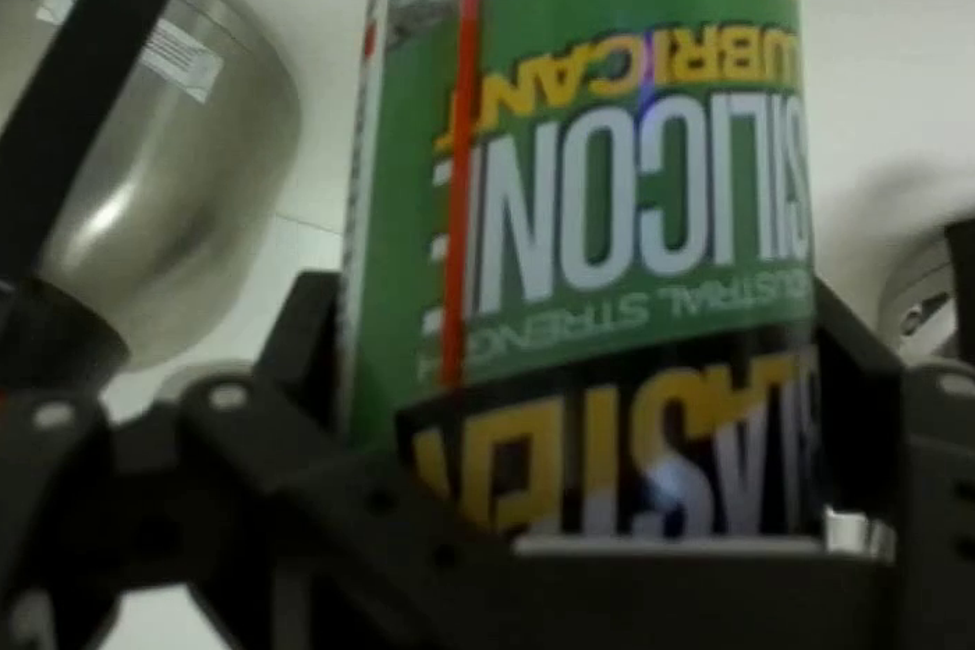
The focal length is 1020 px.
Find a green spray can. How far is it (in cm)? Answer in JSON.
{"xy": [624, 426], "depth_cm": 10.9}
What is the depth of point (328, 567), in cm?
9.1
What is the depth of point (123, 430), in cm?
12.0
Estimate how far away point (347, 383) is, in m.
0.126
